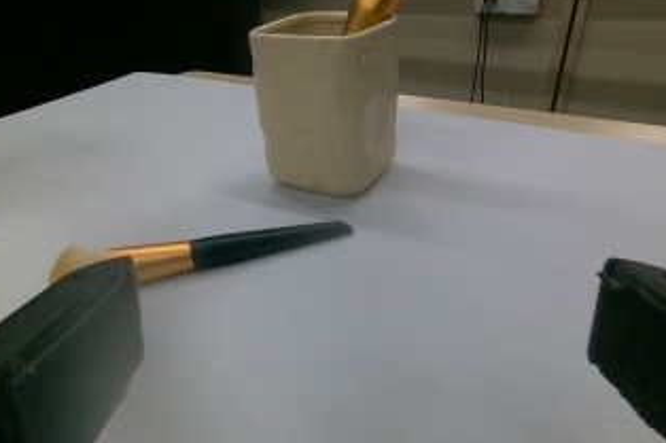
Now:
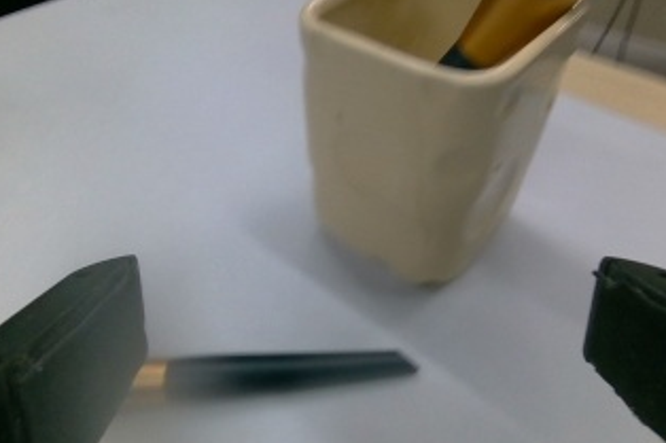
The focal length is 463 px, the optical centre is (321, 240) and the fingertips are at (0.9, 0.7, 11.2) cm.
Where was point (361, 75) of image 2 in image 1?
[288, 51]
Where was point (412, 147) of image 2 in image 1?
[321, 85]
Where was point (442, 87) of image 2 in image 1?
[330, 43]
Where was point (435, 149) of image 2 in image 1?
[334, 82]
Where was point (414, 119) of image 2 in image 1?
[320, 67]
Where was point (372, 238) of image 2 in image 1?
[309, 167]
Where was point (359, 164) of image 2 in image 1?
[294, 111]
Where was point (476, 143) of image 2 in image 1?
[355, 75]
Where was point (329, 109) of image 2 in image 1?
[272, 80]
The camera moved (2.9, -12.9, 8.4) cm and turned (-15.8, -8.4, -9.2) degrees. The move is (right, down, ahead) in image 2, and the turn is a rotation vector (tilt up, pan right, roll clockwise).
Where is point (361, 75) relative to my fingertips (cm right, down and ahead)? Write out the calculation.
Same point in image 1: (288, 51)
Lens distortion: small
Without the rotation = (288, 51) rotated by (15.8, 8.4, 9.2) degrees = (404, -121)
Disparity in y = -121 − 75 = -196 px
Pixels from centre = -121 − 240 = -361 px
Depth = (focal length × move down − pixels from centre × move ahead) / disparity = (463 × (-12.9) − (-361) × 8.4) / (-196) = (-5972.7 − (-3032.4)) / (-196) = -2940.3 / (-196) = 15.0 cm
Right of the camera = (x − centre x) × depth / focal length = (361 − 321) × 15.0 / 463 = 1.3 cm
Down from the camera = (y − centre y) × depth / focal length = (75 − 240) × 15.0 / 463 = -5.3 cm
Offset = (right, down, depth) − fingertips = (1.3, -5.3, 15.0) − (0.9, 0.7, 11.2) = (0.4, -6.0, 3.8) cm
Between the fingers? no
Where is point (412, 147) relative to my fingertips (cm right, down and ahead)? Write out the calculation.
Same point in image 1: (321, 85)
Lens distortion: small
Without the rotation = (321, 85) rotated by (15.8, 8.4, 9.2) degrees = (435, -71)
Disparity in y = -71 − 147 = -218 px
Pixels from centre = -71 − 240 = -311 px
Depth = (focal length × move down − pixels from centre × move ahead) / disparity = (463 × (-12.9) − (-311) × 8.4) / (-218) = (-5972.7 − (-2612.4)) / (-218) = -3360.3 / (-218) = 15.4 cm
Right of the camera = (x − centre x) × depth / focal length = (412 − 321) × 15.4 / 463 = 3.0 cm
Down from the camera = (y − centre y) × depth / focal length = (147 − 240) × 15.4 / 463 = -3.1 cm
Offset = (right, down, depth) − fingertips = (3.0, -3.1, 15.4) − (0.9, 0.7, 11.2) = (2.1, -3.8, 4.2) cm
Between the fingers? no
